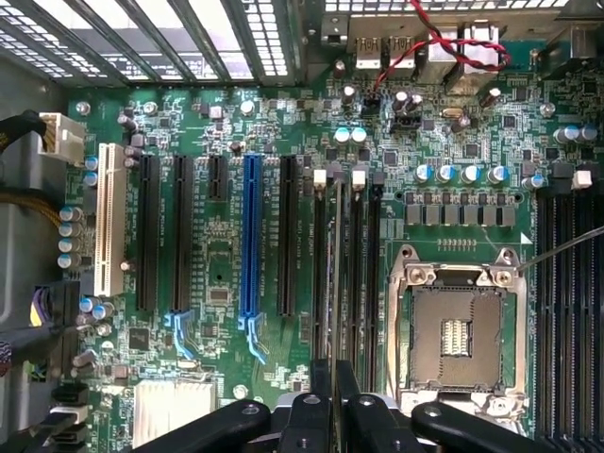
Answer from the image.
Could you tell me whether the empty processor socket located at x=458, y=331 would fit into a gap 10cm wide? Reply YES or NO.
YES
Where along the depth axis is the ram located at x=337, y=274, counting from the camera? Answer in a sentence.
It's about 20.9cm away.
